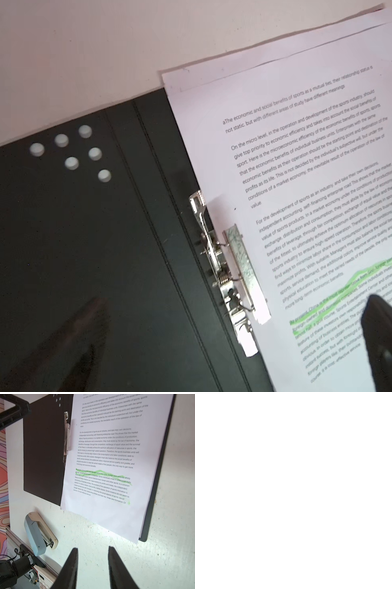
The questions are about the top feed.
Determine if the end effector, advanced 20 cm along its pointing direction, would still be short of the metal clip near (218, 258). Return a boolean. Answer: False
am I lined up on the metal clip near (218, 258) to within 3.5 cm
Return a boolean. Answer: False
